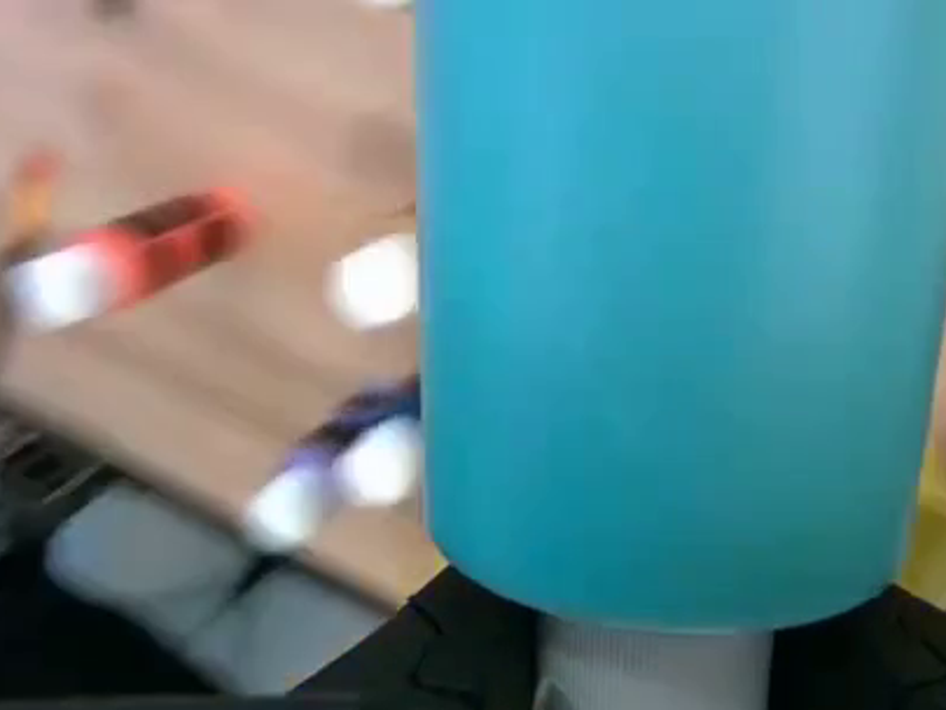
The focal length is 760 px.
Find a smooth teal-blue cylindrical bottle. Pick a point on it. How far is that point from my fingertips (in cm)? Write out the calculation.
Where the fingertips would meet: pixel (654, 545), depth ≈ 10.9 cm
Smooth teal-blue cylindrical bottle: pixel (694, 152), depth ≈ 5.9 cm
Forward = object depth - fingertip depth = 5.9 - 10.9 = -5.0 cm
Right of the fingertips ≈ -0.2 cm
Down from the fingertips ≈ -3.9 cm
Straight-line distance = √(forward² + right² + down²) = √((-5.0)² + (-0.2)² + (-3.9)²) = 6.3 cm
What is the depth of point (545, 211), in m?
0.063
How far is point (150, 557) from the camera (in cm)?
77.3
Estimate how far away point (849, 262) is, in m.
0.063
